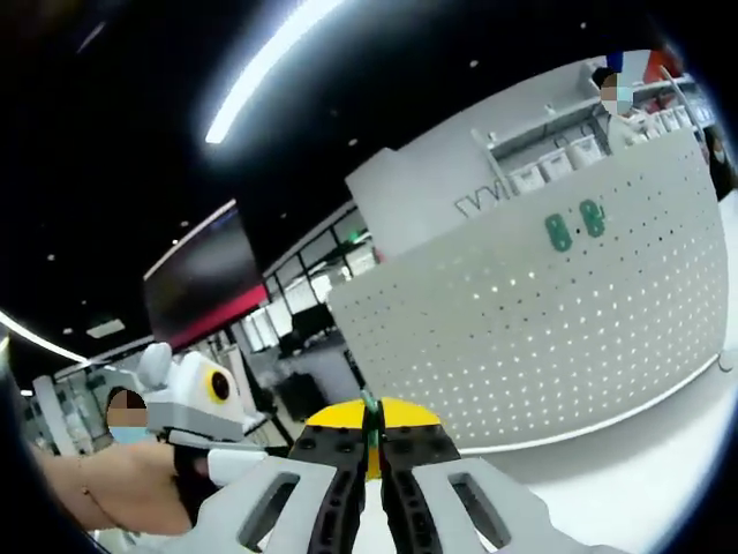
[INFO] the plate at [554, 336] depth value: 24 centimetres
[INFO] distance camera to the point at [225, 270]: 63 centimetres
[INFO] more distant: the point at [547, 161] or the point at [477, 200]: the point at [477, 200]
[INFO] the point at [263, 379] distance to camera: 448 centimetres
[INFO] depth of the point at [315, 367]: 242 centimetres
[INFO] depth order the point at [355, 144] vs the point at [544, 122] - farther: the point at [355, 144]
